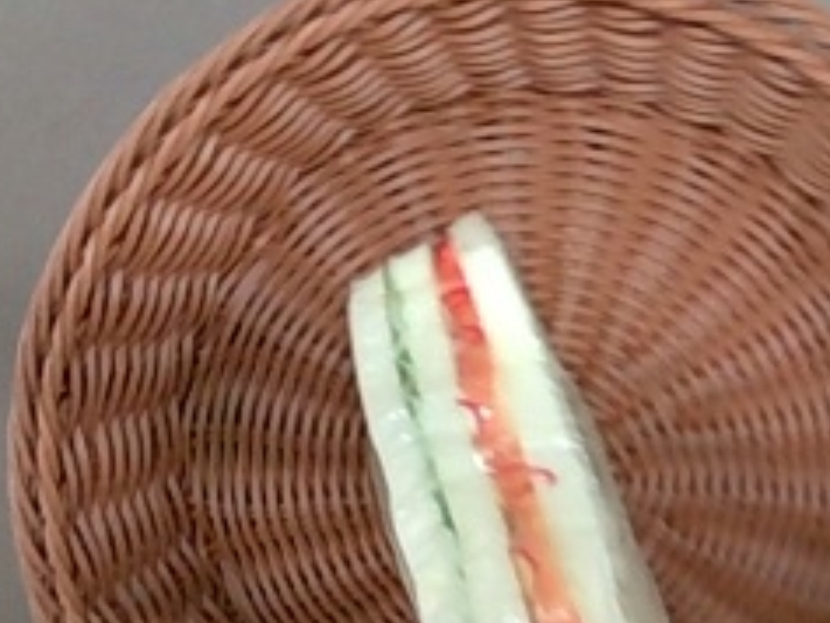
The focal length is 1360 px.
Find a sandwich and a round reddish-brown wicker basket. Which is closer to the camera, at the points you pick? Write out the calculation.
Sandwich: at (520, 561), depth ≈ 32.2 cm
Round reddish-brown wicker basket: at (793, 288), depth ≈ 39.8 cm
Compare the depths: 32.2 < 39.8
Closer to the camera: sandwich
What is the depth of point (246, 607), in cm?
42.5
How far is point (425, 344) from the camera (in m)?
0.362
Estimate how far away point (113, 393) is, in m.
0.388
